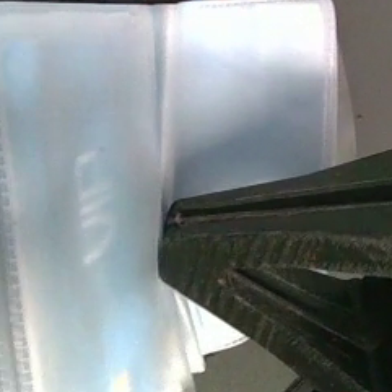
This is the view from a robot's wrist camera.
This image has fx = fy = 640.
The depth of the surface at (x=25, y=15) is 0.103 m.
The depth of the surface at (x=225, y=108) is 0.165 m.
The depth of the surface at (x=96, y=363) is 0.128 m.
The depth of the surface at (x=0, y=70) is 0.100 m.
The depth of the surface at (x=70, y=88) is 0.115 m.
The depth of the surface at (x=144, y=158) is 0.139 m.
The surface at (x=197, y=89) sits 0.158 m from the camera.
